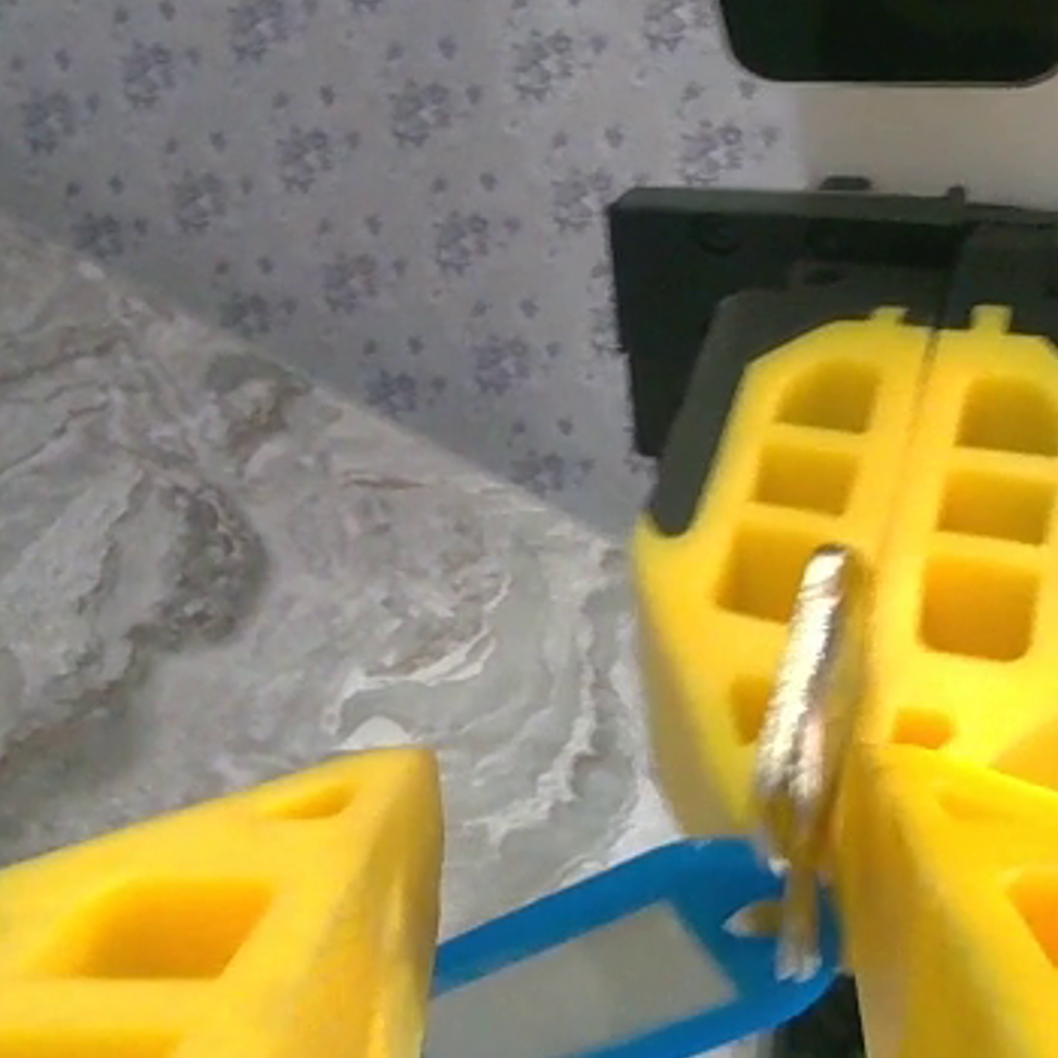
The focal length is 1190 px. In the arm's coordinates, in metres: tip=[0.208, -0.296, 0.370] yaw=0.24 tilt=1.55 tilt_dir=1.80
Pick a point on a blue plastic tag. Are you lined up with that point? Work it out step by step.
Blue plastic tag: pixel (612, 983)
Spot straight below the gripper: (544, 964)
Offset right in the image ≈ 0.008 m
Offset up in the image ≈ 0.001 m
Image right, in the arm's axes = (cos(yaw), sin(yaw)) = (cos(0.24), sin(0.24)) = (0.971, 0.238)
Image up, in the arm's axes = (-sin(yaw), cos(yaw)) = (-0.238, 0.971)
Move = offset right × image right + offset up × image up = 0.008 × (0.971, 0.238) + 0.001 × (-0.238, 0.971) = (0.008, 0.003) m
New position = tip + move = (0.208, -0.296) + (0.008, 0.003) = (0.216, -0.293) m
Length of the move = √(0.008² + 0.003²) = 0.009 m
Lined up (within 0.02 m)? 0.009 < 0.02, so yes
